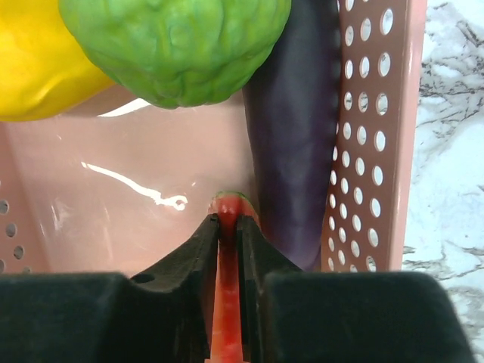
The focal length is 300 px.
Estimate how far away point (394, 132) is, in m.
0.112
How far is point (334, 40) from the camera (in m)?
0.138
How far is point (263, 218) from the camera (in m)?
0.174
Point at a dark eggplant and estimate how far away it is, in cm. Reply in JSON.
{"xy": [291, 94], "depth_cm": 13.7}
